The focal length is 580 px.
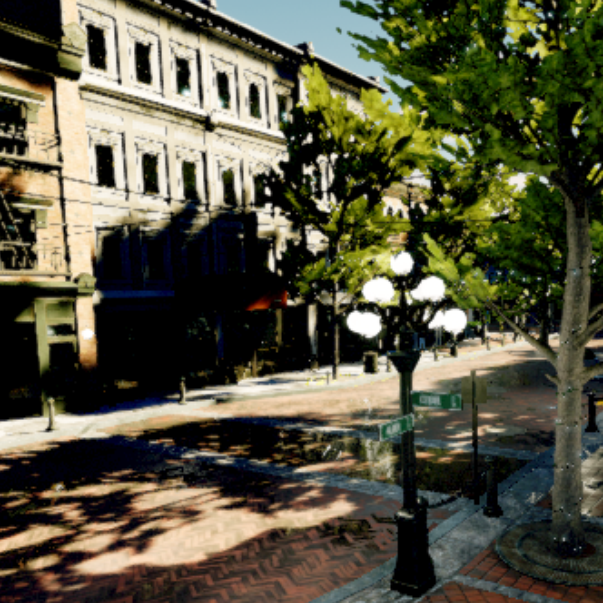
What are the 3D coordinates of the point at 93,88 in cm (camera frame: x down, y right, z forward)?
(-666, -628, 2044)

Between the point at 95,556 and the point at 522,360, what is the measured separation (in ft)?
75.9

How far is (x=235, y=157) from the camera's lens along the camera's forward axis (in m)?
24.7

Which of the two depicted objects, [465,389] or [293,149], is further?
[293,149]

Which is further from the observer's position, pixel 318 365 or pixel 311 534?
pixel 318 365

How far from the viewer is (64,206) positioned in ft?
62.9

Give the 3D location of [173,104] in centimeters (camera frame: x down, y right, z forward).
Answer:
(-695, -429, 2249)

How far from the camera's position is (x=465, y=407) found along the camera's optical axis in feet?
54.2

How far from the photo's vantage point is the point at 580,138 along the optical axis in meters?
17.1

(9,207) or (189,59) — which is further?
(189,59)

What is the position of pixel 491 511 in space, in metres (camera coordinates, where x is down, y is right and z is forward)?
(3.03, 2.74, 7.85)

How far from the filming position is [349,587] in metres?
6.32

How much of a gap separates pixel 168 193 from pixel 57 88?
4744 mm

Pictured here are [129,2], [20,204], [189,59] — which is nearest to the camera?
[20,204]

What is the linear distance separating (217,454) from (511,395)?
991 cm

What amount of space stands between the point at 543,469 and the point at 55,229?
51.5ft

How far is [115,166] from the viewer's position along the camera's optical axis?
21.2 meters

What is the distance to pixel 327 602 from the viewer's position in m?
6.12

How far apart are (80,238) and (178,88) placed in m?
7.36

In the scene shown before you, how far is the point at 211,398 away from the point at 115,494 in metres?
9.42

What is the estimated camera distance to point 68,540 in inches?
356

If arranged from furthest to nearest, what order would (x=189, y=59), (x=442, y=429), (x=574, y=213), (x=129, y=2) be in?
(x=189, y=59)
(x=129, y=2)
(x=442, y=429)
(x=574, y=213)

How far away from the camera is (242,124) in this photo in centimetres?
2475
